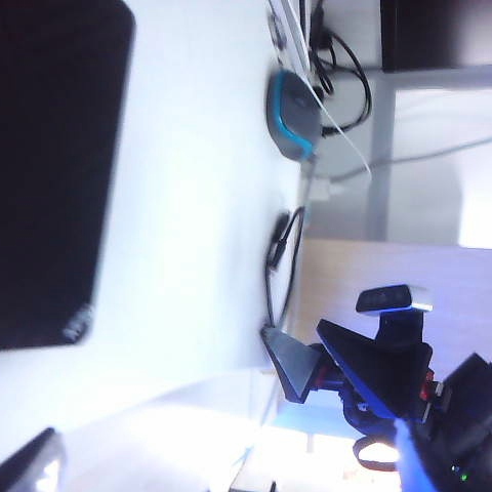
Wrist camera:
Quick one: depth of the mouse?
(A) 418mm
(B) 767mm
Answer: (A) 418mm
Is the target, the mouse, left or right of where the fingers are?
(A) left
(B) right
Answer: (B) right
